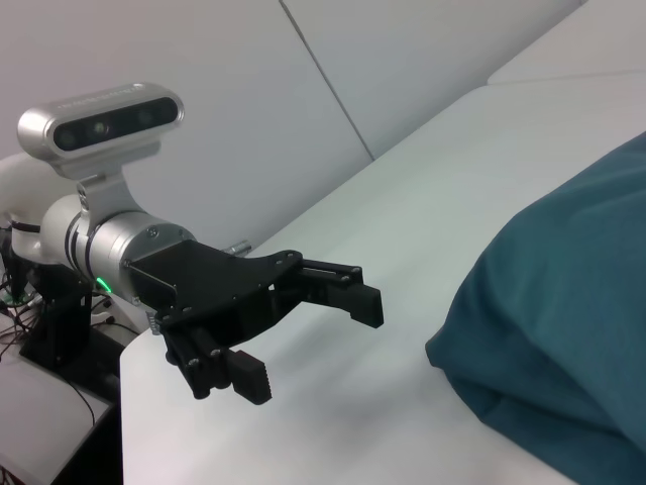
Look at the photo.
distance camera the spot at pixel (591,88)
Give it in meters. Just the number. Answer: 0.621
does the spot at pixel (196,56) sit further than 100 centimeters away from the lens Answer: No
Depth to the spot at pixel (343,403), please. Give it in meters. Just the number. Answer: 0.415
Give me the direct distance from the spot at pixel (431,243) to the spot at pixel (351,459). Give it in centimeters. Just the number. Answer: 22.9
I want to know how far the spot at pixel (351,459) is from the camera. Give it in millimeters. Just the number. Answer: 364
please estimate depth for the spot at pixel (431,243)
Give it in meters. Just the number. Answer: 0.537
